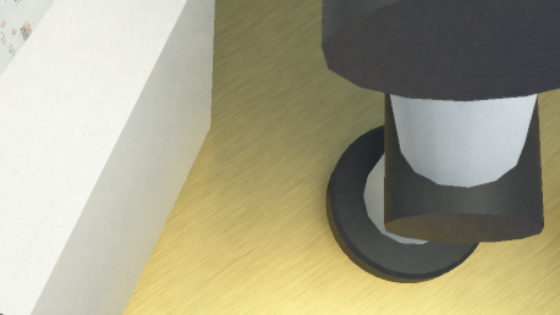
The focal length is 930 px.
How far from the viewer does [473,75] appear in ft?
1.13

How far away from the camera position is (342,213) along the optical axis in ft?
2.56

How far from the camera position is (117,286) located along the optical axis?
68.1 centimetres

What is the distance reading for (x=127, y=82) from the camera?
18.39 inches

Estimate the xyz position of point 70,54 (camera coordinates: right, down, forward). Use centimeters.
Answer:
(-10.7, -5.3, 46.9)

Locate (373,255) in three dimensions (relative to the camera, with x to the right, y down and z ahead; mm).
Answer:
(76, 80, 774)

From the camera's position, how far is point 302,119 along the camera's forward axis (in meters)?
0.84

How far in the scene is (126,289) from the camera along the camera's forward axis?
737 mm

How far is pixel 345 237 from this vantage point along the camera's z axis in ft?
2.55

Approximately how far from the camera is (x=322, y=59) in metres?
0.85

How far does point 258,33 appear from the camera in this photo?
85.3cm
